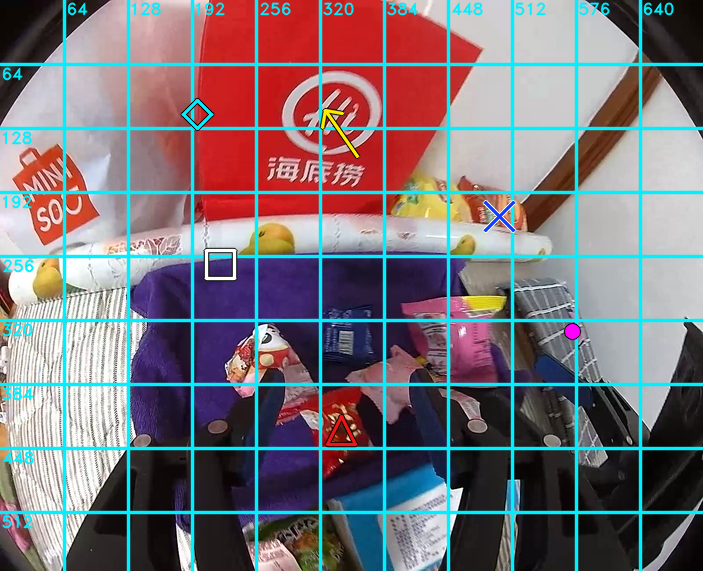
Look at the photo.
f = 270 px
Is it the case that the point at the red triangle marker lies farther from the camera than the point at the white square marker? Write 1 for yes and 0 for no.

0

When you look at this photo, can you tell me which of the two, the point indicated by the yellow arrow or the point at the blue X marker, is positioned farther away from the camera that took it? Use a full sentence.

Depth comparison of the point indicated by the yellow arrow and the point at the blue X marker: the farther is the point at the blue X marker.

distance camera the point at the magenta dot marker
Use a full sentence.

The range from the camera to the point at the magenta dot marker is 364 mm.

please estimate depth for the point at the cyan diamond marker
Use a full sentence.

The distance between the camera and the point at the cyan diamond marker comes out to 149 mm.

